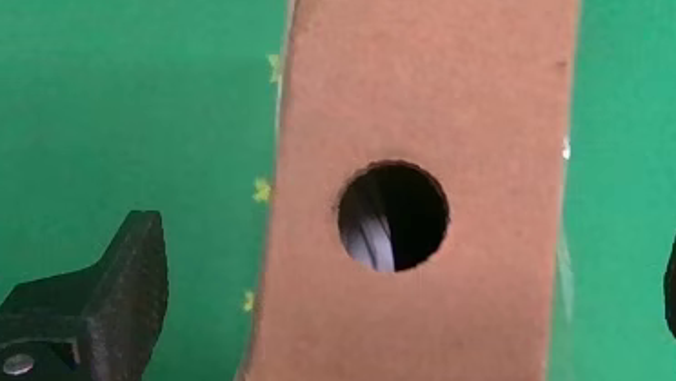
Question: Distance of the spot at pixel x=66, y=258 relative to the spot at pixel x=631, y=180?
a: 264 mm
b: 414 mm
Answer: a

Question: In this picture, how far from the camera is the spot at pixel x=220, y=62?
a: 374 mm
b: 530 mm
c: 750 mm
Answer: a

Question: What's the distance to the spot at pixel x=655, y=127 from the camera position?
a: 373 mm
b: 214 mm
Answer: a

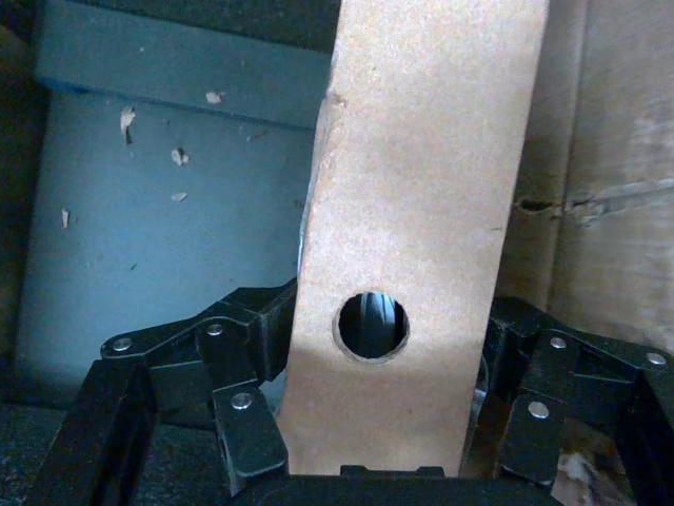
Question: Distance of the spot at pixel x=512, y=71 relative to the box @ x=410, y=264?
a: 54 mm
b: 27 mm
Answer: a

Question: In this picture, how far from the camera is the box @ x=410, y=264?
a: 117 mm
b: 423 mm
c: 62 mm
d: 223 mm
Answer: a

Question: What's the distance to the spot at pixel x=512, y=71 from the camera position?
a: 492 mm
b: 54 mm
c: 113 mm
d: 236 mm
Answer: c

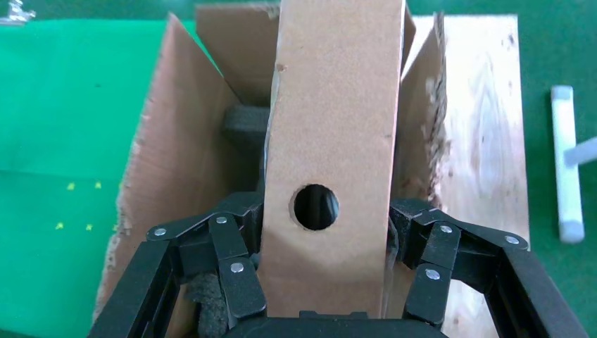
Question: Distance of the box @ x=331, y=127 relative to the spot at pixel x=340, y=236?
a: 42 mm
b: 12 mm
c: 23 mm
d: 77 mm
Answer: a

Question: In this picture, how far from the camera is the box @ x=331, y=127?
a: 59 mm
b: 119 mm
Answer: b

Question: What's the distance to the spot at pixel x=340, y=236 from the camera position?
a: 236 mm
b: 166 mm
c: 82 mm
d: 117 mm
Answer: d

